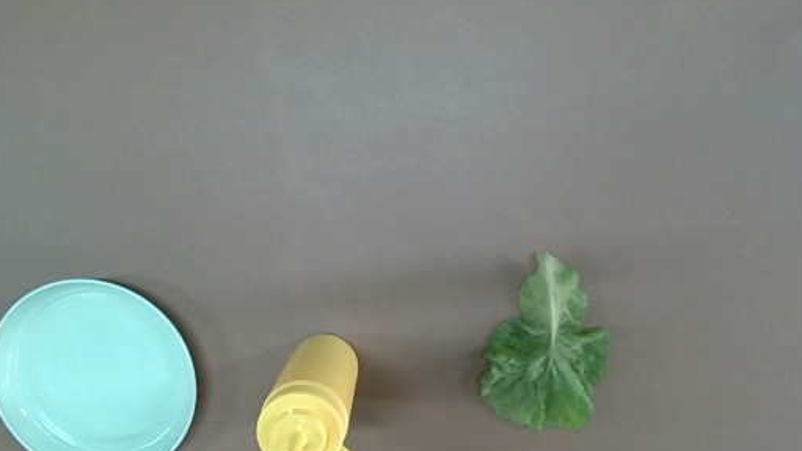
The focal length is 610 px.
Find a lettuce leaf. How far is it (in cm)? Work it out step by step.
Location: (545, 355)
Opposite edges: (524, 427), (573, 268)
Size in the image = √((573 − 524)² + (427 − 268)²) = 166 px
Physical size ≈ 15.8 cm
Distance from the camera = focal length × physical size ÷ size in the image = 610 × 15.8 ÷ 166 = 58.1 cm
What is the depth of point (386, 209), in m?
0.554
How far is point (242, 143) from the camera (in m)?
0.545
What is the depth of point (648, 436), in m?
0.594
